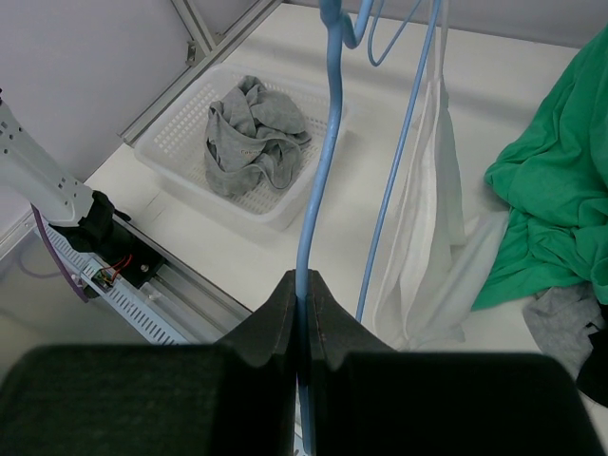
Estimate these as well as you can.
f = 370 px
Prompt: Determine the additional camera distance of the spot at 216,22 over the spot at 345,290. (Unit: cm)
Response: 38.1 centimetres

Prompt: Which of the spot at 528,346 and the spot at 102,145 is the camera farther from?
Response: the spot at 102,145

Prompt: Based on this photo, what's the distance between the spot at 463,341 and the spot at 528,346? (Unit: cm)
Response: 7.8 centimetres

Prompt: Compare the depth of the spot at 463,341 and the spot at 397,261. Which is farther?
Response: the spot at 463,341

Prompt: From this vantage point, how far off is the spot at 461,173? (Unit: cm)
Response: 59.7 centimetres

